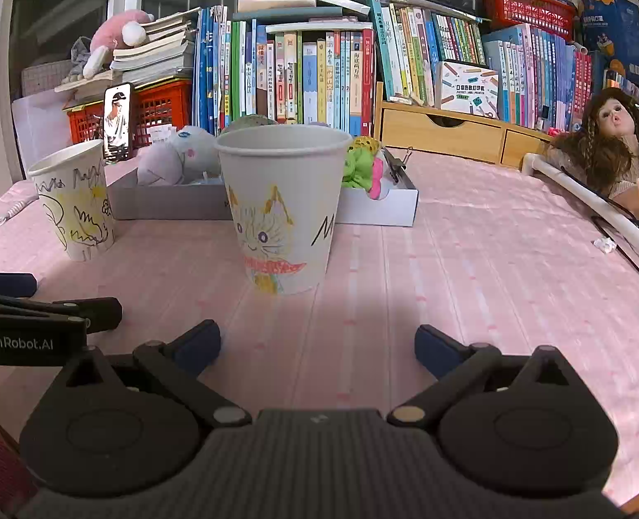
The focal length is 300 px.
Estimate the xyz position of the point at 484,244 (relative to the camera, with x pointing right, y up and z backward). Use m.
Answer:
(0.144, 0.012, -0.241)

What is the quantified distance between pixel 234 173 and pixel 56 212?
169mm

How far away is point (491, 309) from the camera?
0.174m

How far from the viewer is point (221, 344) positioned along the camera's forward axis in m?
0.150

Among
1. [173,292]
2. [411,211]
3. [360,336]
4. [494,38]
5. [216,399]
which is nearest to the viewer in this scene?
[216,399]

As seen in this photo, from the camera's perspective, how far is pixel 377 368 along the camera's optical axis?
0.462 feet

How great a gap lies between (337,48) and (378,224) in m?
0.423

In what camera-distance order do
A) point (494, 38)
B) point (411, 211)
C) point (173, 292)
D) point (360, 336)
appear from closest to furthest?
1. point (360, 336)
2. point (173, 292)
3. point (411, 211)
4. point (494, 38)

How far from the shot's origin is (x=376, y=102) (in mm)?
496

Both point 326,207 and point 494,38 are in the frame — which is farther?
point 494,38

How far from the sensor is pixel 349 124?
1.828 feet

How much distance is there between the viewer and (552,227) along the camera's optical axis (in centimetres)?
27.6

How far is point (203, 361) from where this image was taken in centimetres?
11.2

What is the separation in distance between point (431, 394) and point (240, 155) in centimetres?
12.5

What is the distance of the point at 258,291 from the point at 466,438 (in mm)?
155

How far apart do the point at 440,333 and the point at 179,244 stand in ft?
0.655

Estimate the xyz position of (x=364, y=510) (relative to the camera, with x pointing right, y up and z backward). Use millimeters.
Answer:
(7, -37, -34)

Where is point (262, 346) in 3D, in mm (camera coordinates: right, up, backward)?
(-29, -44, -151)

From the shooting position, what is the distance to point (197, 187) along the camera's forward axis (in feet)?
0.798

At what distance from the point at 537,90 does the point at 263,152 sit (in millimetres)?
626

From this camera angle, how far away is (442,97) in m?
0.472

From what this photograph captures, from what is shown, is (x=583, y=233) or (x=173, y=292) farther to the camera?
(x=583, y=233)

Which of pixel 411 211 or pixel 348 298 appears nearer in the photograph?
pixel 348 298
